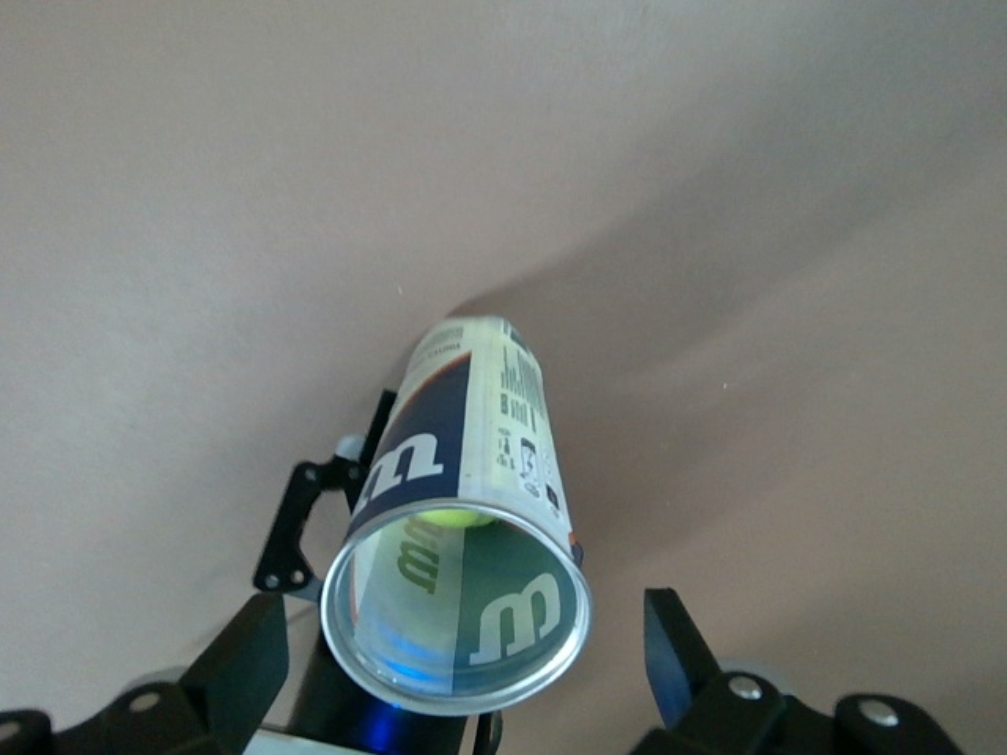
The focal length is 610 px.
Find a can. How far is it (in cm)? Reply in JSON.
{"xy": [452, 620], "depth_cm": 21.2}
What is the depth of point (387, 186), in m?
0.315
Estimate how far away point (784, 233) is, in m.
0.331
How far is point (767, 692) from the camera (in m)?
0.103
